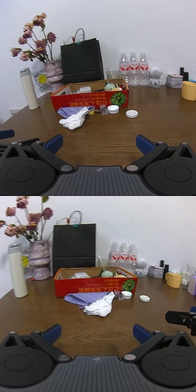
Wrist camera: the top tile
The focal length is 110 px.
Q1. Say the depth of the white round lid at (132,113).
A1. 356 mm

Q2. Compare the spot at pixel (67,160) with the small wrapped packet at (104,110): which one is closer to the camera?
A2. the spot at pixel (67,160)

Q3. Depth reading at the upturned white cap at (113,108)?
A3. 394 mm

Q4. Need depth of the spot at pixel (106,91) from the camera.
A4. 413 mm

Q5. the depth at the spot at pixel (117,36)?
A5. 652 mm

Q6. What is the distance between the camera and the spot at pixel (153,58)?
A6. 653 mm

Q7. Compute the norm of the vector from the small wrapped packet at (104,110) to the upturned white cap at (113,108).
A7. 32 mm

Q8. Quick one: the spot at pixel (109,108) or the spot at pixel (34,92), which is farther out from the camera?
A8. the spot at pixel (34,92)

